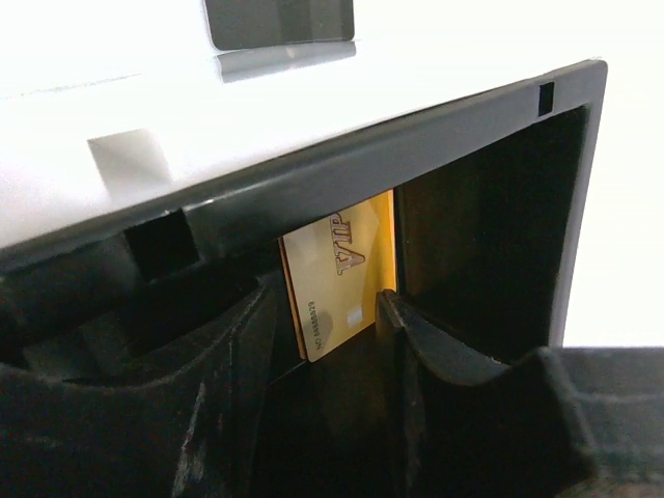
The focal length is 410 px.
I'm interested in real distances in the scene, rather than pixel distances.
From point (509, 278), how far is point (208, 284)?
0.108 metres

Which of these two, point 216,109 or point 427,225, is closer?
point 216,109

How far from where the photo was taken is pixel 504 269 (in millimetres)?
151

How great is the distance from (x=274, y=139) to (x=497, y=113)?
0.166ft

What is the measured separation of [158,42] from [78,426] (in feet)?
0.330

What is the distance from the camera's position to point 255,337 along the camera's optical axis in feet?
0.365

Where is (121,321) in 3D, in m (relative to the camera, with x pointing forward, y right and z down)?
(0.120, -0.065, 0.022)

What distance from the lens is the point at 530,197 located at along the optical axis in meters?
0.132

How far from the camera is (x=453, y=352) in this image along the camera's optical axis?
85 mm

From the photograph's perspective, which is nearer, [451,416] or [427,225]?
[451,416]

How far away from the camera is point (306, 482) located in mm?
139

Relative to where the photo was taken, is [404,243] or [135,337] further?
[404,243]

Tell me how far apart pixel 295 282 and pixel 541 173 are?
9.3 cm

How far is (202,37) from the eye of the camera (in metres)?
0.114

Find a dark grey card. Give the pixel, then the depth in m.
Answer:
[280, 21], 0.125 m

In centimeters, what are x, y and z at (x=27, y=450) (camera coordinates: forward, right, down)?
(3.5, -2.7, 1.7)

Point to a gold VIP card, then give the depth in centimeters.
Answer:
(337, 275), 17.1 centimeters

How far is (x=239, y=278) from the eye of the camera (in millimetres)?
142

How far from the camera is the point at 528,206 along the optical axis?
134mm
